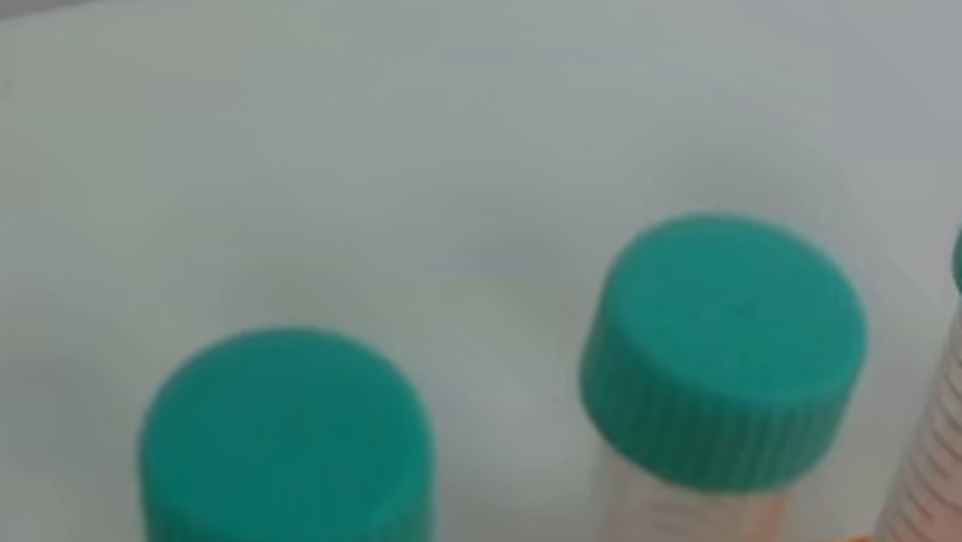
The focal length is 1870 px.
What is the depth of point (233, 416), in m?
0.133
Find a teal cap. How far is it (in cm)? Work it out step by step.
Position in the image: (286, 447)
Opposite edges: (140, 483), (428, 483)
Size in the image = 428 - 140 = 288 px
Real size ≈ 2.0 cm
Depth = focal length * real size / size in the image = 1870 * 2.0 / 288 = 13.0 cm
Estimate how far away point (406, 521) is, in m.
0.130
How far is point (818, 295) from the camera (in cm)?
14.1
